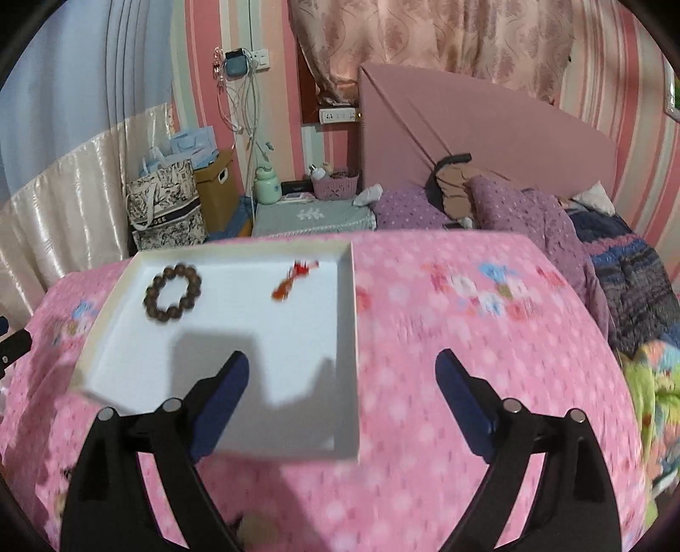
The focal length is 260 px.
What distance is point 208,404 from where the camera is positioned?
0.234 feet

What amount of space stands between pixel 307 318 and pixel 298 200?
2.919ft

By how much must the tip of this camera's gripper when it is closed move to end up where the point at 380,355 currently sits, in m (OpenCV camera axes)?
(0.036, 0.036, 0.109)

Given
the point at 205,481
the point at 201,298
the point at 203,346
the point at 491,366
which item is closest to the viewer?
the point at 205,481

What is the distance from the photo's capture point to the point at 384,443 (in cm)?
18.2

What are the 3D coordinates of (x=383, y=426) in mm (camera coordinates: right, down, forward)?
(35, 124, 192)

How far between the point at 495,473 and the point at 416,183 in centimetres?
110.8

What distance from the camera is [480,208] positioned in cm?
78.4

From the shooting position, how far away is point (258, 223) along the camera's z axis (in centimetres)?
96.3

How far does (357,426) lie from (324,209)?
0.924 metres

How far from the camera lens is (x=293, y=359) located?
0.242 metres

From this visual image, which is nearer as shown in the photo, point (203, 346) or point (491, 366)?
point (491, 366)

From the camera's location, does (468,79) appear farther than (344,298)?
Yes

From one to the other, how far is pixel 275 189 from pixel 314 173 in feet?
0.596

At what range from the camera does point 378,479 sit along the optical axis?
161 millimetres

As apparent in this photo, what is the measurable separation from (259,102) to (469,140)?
35.01 inches

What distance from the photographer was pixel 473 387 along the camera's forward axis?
0.079 meters

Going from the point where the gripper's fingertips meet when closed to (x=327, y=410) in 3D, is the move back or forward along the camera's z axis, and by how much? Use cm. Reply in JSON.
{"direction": "forward", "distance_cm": 7.8}

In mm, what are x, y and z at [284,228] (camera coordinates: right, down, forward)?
(-205, -183, 930)

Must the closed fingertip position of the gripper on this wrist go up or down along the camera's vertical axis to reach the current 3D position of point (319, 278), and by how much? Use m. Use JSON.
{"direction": "up", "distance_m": 0.036}

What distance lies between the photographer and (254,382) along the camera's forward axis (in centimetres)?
22.4

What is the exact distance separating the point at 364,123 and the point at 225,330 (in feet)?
2.930

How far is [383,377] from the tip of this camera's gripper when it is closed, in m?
0.114

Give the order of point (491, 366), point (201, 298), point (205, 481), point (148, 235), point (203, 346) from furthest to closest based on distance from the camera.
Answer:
point (148, 235)
point (201, 298)
point (203, 346)
point (491, 366)
point (205, 481)

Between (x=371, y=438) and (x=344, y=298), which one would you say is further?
(x=344, y=298)

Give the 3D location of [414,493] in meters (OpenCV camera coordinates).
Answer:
(0.058, 0.169, 0.148)

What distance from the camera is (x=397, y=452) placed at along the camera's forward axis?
175mm
